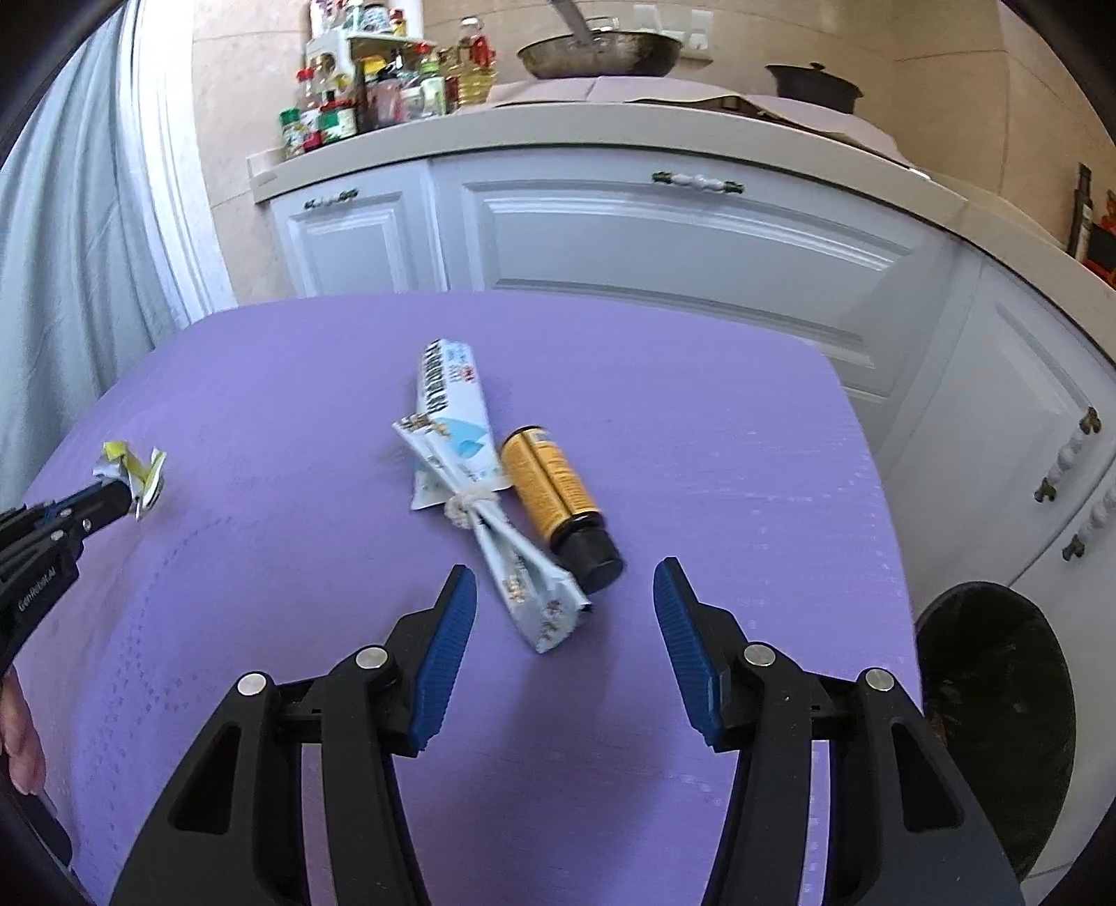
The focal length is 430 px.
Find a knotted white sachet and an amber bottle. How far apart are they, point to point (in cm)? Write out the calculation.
Knotted white sachet: at (475, 488), depth ≈ 16.6 cm
Amber bottle: at (559, 502), depth ≈ 15.1 cm
Gap in the image plane ≈ 3.3 cm
Depth gap = 16.6 - 15.1 = 1.5 cm
Distance = √(gap in the image plane² + depth gap²) = √(3.3² + 1.5²) = 3.6 cm
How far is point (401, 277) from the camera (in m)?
0.654
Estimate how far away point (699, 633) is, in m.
0.084
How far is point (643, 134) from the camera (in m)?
0.410
